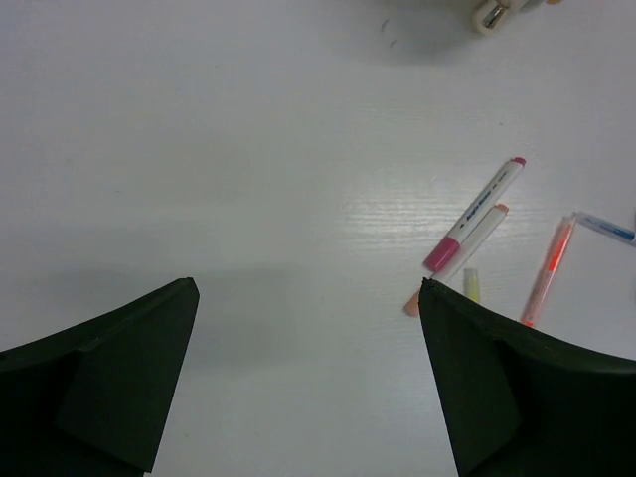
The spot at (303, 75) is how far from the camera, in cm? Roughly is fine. ~32 cm
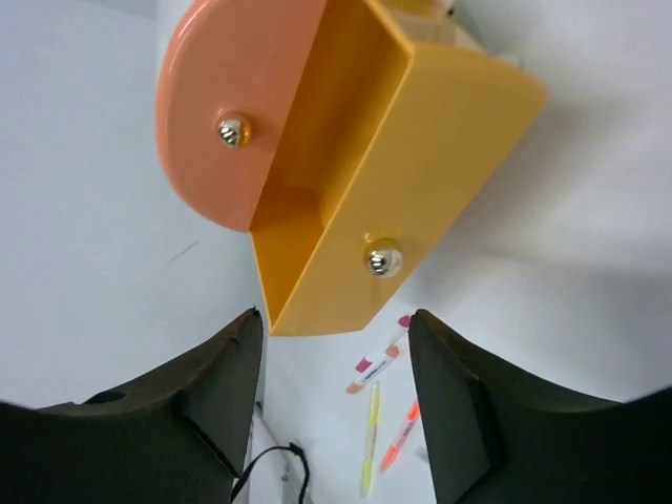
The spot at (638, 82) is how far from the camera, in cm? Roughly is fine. ~24 cm
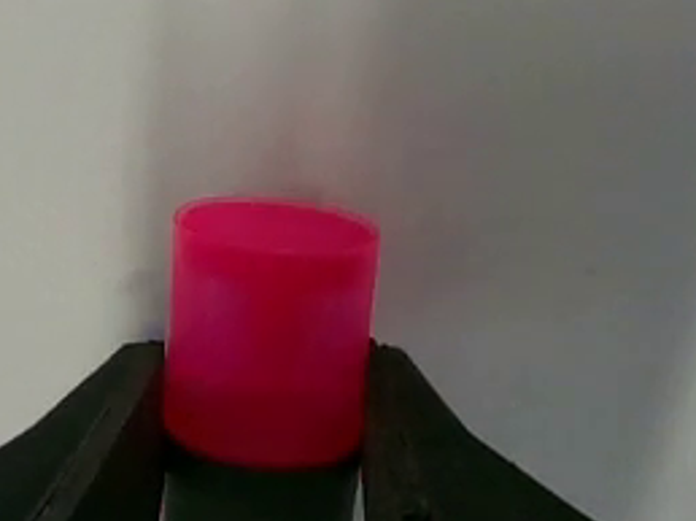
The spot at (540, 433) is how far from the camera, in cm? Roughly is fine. ~17 cm
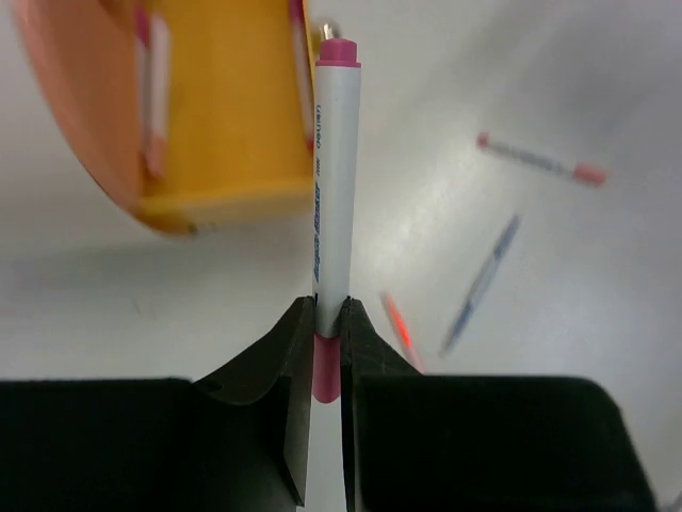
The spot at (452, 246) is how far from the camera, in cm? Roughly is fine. ~38 cm
